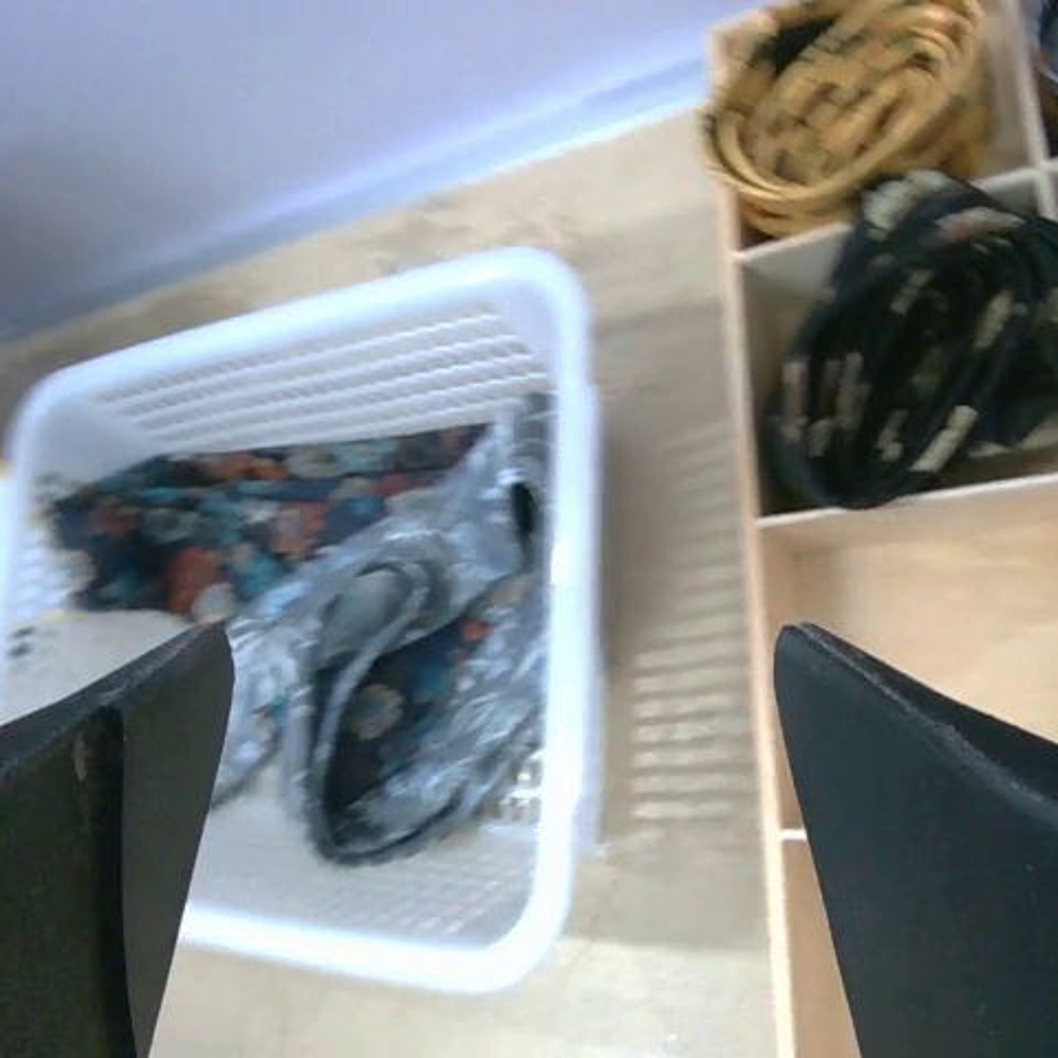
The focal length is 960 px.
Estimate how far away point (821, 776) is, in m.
0.128
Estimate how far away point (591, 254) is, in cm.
47.8
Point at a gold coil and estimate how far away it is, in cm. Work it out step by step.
Pixel: (862, 78)
Edges: (702, 119), (990, 119)
Size in pixels = 990 - 702 = 288 px
True size: about 10.6 cm
Distance from the camera = focal length * true size / size in pixels = 960 * 10.6 / 288 = 35.3 cm
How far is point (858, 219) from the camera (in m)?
0.345
